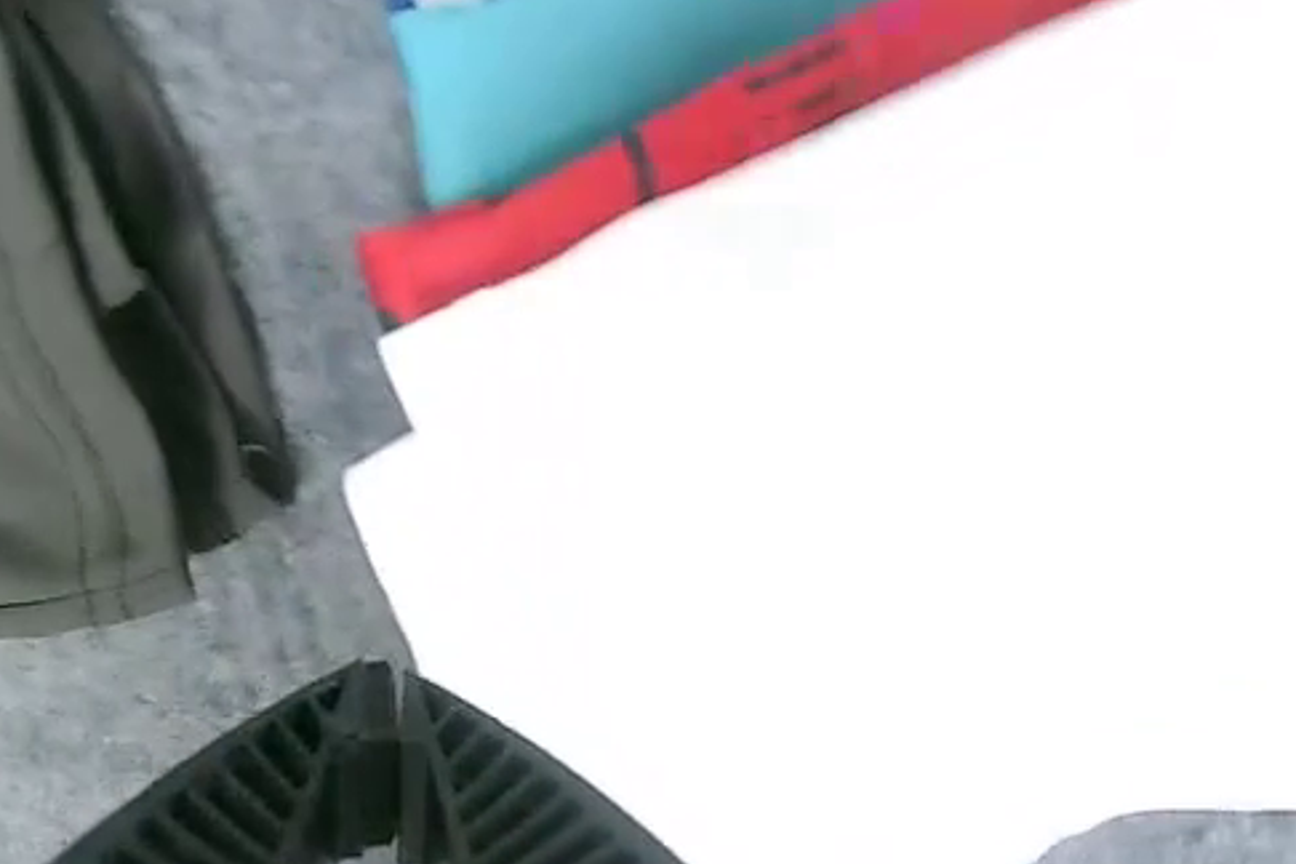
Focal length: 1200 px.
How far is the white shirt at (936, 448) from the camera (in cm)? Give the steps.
Physical size ~ 12.5 cm
Opposite edges: (795, 146), (1109, 817)
Size in the image = sqrt((1109 - 795)**2 + (817 - 146)**2) = 741 px
Depth = focal length * physical size / size in the image = 1200 * 12.5 / 741 = 20.2 cm
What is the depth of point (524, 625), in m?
0.188
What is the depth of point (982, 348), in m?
0.185
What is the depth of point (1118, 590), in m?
0.190
